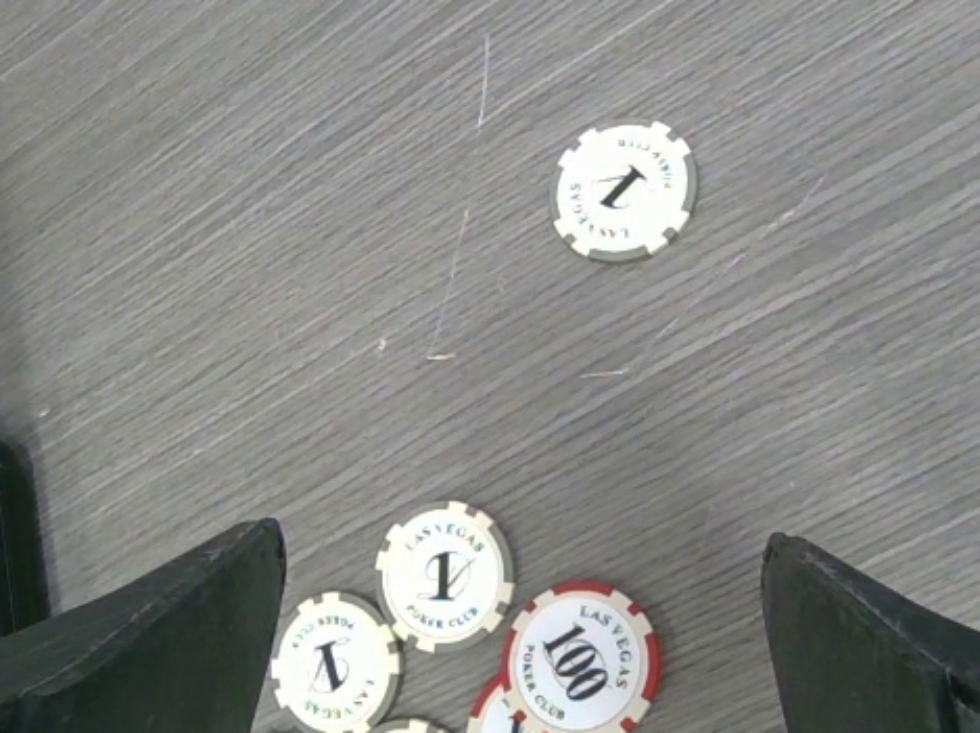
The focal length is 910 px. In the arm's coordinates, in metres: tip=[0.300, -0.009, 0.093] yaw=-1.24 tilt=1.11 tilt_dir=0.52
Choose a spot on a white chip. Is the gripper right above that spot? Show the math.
White chip: pixel (335, 656)
Going straight down, the gripper lands at: (638, 578)
Gap right in the image ≈ -0.084 m
Gap up in the image ≈ -0.020 m
Image right, in the arm's axes = (cos(yaw), sin(yaw)) = (cos(-1.24), sin(-1.24)) = (0.325, -0.946)
Image up, in the arm's axes = (-sin(yaw), cos(yaw)) = (0.946, 0.325)
Move = gap right × image right + gap up × image up = -0.084 × (0.325, -0.946) + (-0.020) × (0.946, 0.325) = (-0.046, 0.073) m
New position = tip + move = (0.300, -0.009) + (-0.046, 0.073) = (0.254, 0.064) m
Length of the move = √((-0.046)² + 0.073²) = 0.086 m
Lined up (within 0.02 m)? 0.086 ≥ 0.02, so no
